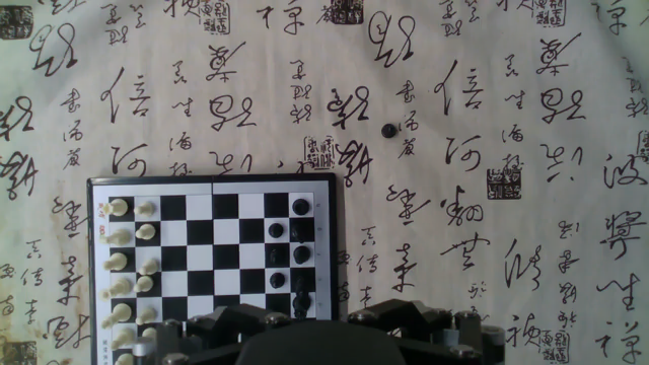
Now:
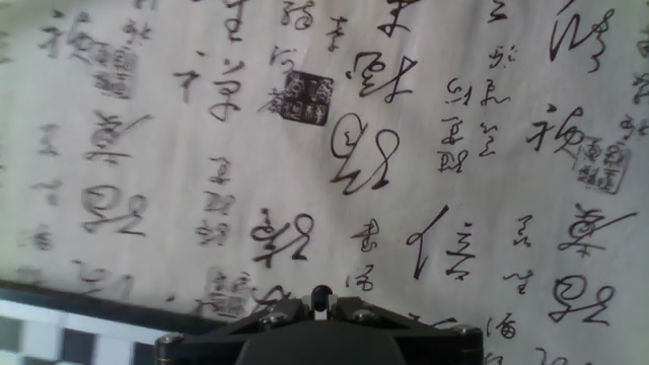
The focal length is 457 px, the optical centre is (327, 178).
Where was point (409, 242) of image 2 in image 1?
[436, 91]
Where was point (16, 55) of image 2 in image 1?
[149, 19]
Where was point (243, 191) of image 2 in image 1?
[317, 80]
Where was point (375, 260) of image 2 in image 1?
[416, 106]
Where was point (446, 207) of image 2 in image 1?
[456, 61]
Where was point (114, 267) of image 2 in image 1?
[238, 151]
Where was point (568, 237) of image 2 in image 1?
[542, 64]
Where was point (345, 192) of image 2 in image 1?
[385, 65]
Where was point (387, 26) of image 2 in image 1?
out of view
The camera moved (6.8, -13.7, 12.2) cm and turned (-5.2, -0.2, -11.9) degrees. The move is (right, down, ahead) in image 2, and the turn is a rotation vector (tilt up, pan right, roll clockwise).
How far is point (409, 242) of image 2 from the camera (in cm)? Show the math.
Same point in image 1: (436, 91)
Lens distortion: small
With the camera's turn undone = (436, 91) rotated by (5.2, 0.2, 11.9) degrees = (460, 73)
Shift in y = 73 - 242 = -169 px
Pixels from centre = 73 - 178 = -105 px
Depth = (focal length * move down - pixels from centre * move ahead) / shift = (457 * (-13.7) - (-105) * 12.2) / (-169) = (-6260.9 - (-1281)) / (-169) = -4979.9 / (-169) = 29.5 cm
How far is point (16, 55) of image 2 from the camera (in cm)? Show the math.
Same point in image 1: (149, 19)
Lens distortion: small
With the camera's turn undone = (149, 19) rotated by (5.2, 0.2, 11.9) degrees = (186, -64)
Shift in x = 186 - 16 = 170 px
Pixels from centre = 186 - 327 = -141 px
Depth = (focal length * move right - pixels from centre * move ahead) / shift = (457 * 6.8 - (-141) * 12.2) / 170 = (3107.6 - (-1720.2)) / 170 = 4827.8 / 170 = 28.4 cm
